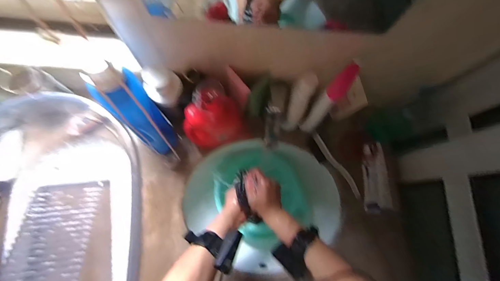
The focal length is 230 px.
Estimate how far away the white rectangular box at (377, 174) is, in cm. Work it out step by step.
Endpoints: (368, 143), (380, 213)
Actual size ≈ 19.5 cm
Size in the image = sqrt((380 - 368)^2 + (213 - 143)^2) = 71 px
Distance = focal length * actual size / size in the image = 230 * 19.5 / 71 = 63.2 cm
